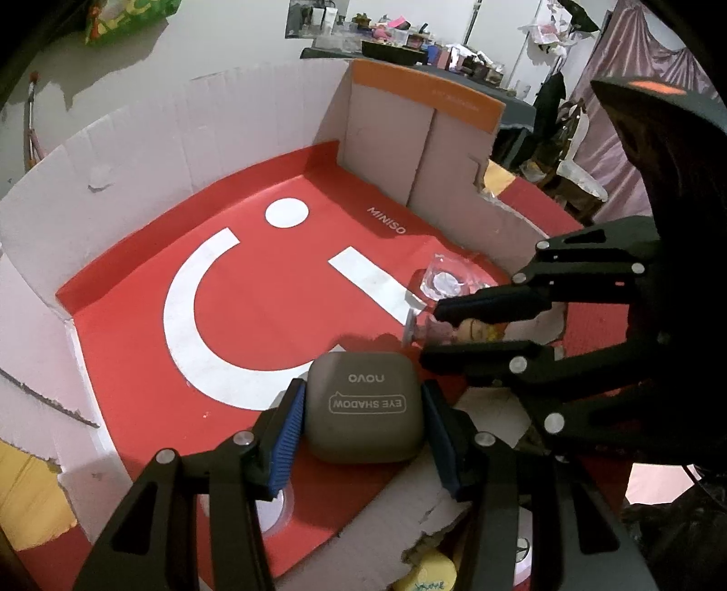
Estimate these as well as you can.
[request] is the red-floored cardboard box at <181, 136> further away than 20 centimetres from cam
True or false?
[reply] false
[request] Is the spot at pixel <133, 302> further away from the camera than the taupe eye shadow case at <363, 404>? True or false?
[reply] true
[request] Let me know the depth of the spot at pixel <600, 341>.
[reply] The estimated depth of the spot at pixel <600, 341> from the camera is 18.8 centimetres.
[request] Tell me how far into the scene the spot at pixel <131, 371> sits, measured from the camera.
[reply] The spot at pixel <131, 371> sits 11.2 centimetres from the camera.
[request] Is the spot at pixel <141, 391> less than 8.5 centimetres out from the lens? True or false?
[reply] false
